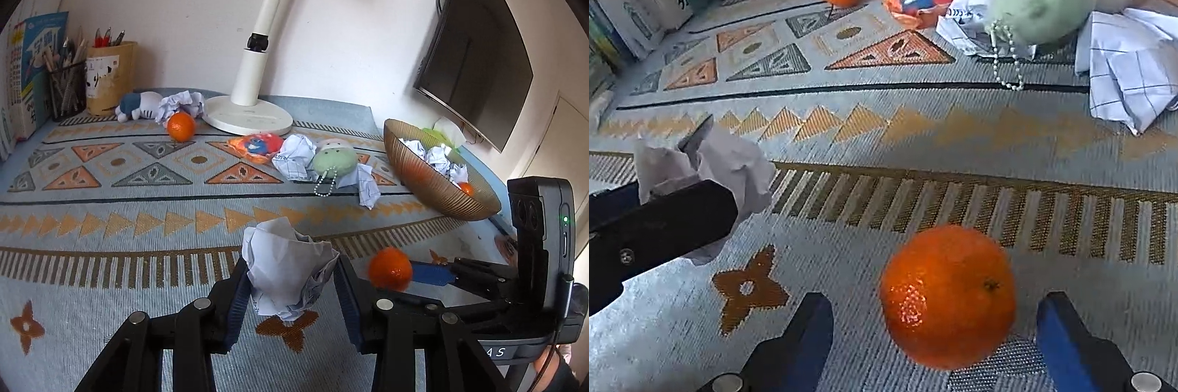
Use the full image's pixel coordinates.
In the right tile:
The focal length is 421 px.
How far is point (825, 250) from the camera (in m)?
0.16
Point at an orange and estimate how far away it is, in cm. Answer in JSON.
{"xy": [948, 296], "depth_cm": 10.0}
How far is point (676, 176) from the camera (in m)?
0.12
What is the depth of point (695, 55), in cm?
35.6
